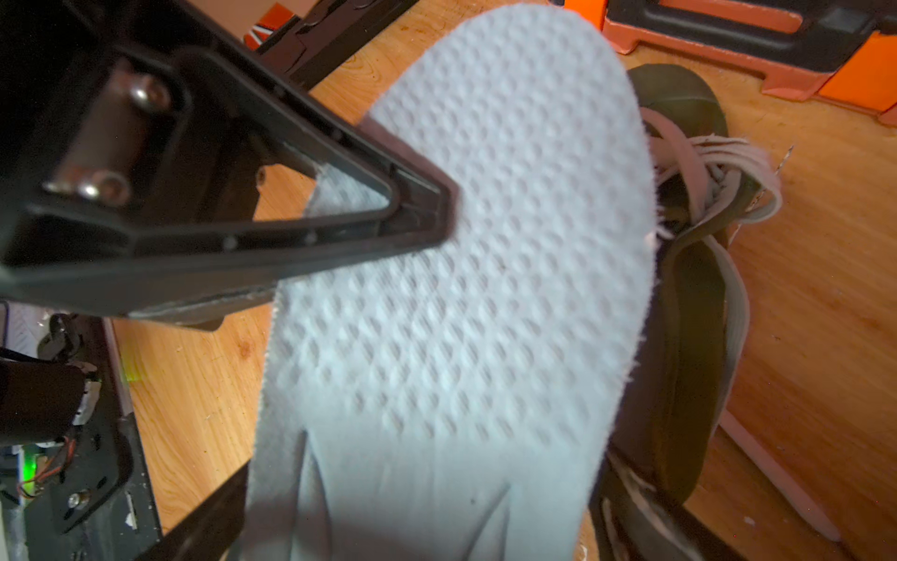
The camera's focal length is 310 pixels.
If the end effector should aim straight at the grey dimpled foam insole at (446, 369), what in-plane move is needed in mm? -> right by 1, up by 40
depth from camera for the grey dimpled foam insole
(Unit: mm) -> 69
